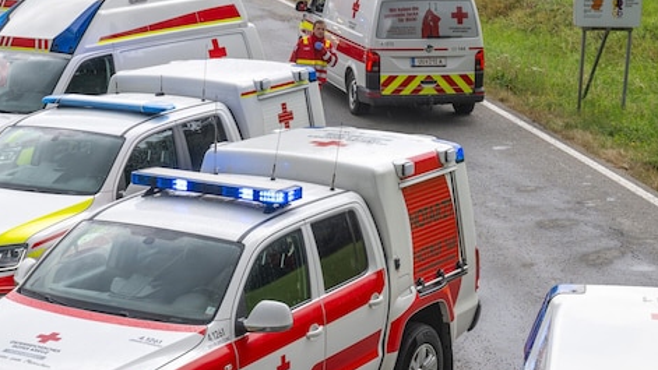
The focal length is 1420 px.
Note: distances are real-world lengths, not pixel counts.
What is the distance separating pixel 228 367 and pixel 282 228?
1.08 metres

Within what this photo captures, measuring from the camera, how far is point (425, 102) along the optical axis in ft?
66.5

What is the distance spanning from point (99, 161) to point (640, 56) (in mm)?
16452

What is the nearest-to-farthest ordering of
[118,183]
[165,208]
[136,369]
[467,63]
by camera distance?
1. [136,369]
2. [165,208]
3. [118,183]
4. [467,63]

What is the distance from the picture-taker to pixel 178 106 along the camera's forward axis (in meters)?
12.3

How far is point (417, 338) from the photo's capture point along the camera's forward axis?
9.78m

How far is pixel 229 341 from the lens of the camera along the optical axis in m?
8.01

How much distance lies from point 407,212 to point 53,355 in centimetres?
304

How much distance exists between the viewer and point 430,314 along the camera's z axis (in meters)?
10.1

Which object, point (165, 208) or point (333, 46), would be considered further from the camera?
point (333, 46)

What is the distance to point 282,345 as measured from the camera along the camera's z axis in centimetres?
842

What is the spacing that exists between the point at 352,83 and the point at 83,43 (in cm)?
613

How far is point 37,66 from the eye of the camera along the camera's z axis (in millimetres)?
15406

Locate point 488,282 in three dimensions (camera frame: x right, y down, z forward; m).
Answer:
(1.49, 0.92, 13.38)

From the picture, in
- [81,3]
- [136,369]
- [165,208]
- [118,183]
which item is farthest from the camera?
[81,3]

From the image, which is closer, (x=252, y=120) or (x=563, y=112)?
(x=252, y=120)

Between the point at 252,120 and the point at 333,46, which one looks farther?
the point at 333,46

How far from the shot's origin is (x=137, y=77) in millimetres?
13541

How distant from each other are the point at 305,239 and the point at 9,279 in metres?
2.90

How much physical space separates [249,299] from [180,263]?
0.49m

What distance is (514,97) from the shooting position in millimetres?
22143

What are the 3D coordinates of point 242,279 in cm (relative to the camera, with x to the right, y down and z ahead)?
(-50, 55, 821)

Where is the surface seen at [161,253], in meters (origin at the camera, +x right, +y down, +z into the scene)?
(-1.01, 0.41, 8.49)
